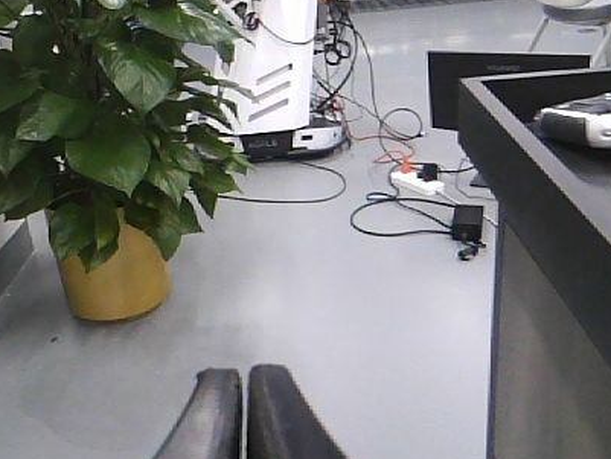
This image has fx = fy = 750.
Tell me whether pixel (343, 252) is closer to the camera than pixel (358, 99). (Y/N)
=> Y.
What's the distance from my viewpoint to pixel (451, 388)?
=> Looks like 169 cm.
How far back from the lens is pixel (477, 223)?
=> Somewhere near 237 cm.
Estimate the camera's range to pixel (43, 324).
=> I'd estimate 206 cm.
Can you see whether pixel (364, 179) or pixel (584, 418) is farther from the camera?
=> Pixel (364, 179) is further.
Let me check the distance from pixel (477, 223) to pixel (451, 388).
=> Best guess: 79 cm.
